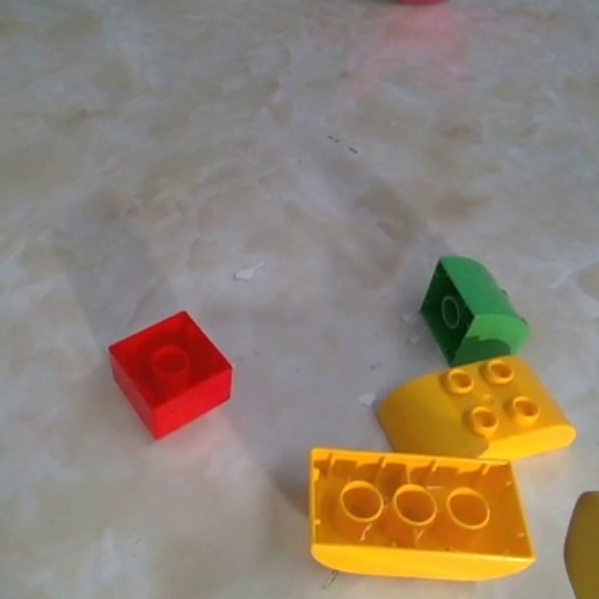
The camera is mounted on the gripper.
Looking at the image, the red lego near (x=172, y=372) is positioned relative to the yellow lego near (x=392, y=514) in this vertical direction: up.
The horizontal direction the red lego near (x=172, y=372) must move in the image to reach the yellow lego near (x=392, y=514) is right.
